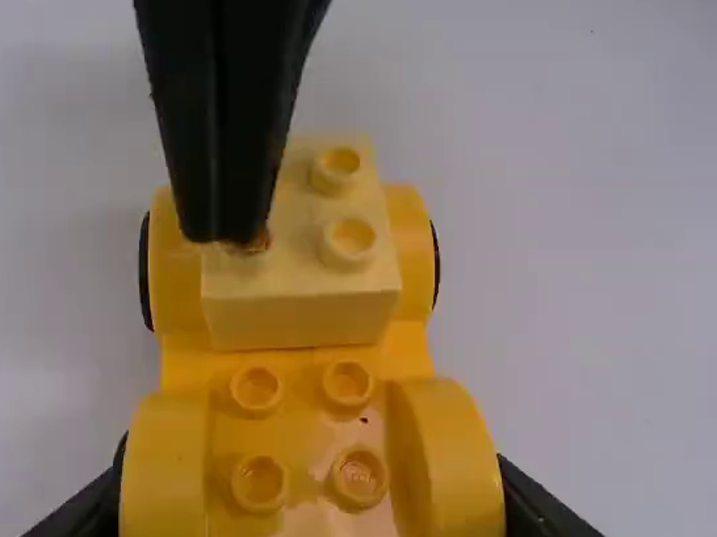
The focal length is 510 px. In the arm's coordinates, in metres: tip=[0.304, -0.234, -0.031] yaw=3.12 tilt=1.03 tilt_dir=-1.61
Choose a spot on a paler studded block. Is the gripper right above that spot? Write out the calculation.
Paler studded block: pixel (300, 317)
Going straight down, the gripper lands at: (310, 483)
Offset right in the image ≈ -0.002 m
Offset up in the image ≈ 0.019 m
Image right, in the arm's axes = (cos(yaw), sin(yaw)) = (cos(3.12), sin(3.12)) = (-1.000, 0.022)
Image up, in the arm's axes = (-sin(yaw), cos(yaw)) = (-0.022, -1.000)
Move = offset right × image right + offset up × image up = -0.002 × (-1.000, 0.022) + 0.019 × (-0.022, -1.000) = (0.002, -0.019) m
New position = tip + move = (0.304, -0.234) + (0.002, -0.019) = (0.306, -0.253) m
Length of the move = √(0.002² + (-0.019)²) = 0.019 m
Lined up (within 0.02 m)? 0.019 < 0.02, so yes
